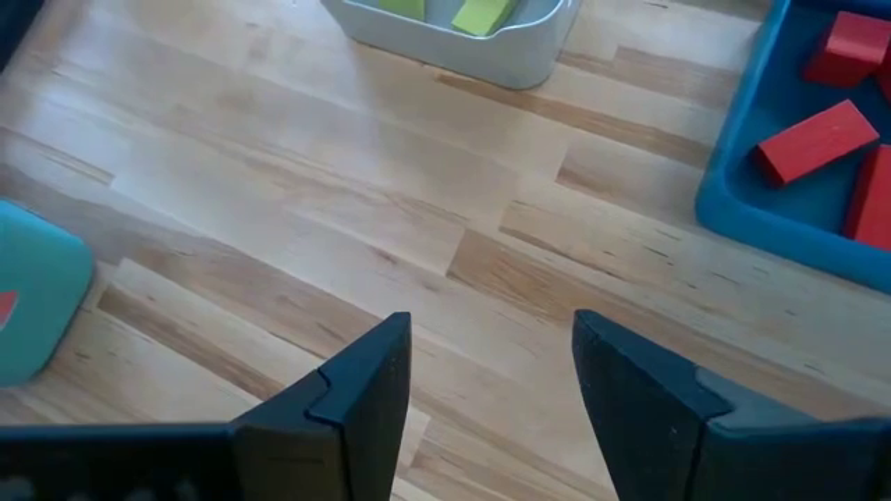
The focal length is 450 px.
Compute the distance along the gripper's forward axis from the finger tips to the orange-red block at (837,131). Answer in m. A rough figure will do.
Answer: about 0.19m
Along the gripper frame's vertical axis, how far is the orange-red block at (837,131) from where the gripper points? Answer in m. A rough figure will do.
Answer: up 0.03m
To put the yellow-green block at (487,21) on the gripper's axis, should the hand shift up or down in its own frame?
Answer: up
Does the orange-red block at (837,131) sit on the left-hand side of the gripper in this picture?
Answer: nope
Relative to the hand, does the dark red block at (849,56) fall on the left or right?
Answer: right
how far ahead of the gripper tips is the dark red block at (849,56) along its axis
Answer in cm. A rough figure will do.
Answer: about 20cm
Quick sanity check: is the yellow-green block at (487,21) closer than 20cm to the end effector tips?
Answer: nope
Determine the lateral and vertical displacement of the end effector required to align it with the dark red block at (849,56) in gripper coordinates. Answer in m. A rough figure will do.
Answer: right 0.23m, then up 0.07m
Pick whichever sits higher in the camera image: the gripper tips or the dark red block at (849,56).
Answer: the dark red block at (849,56)
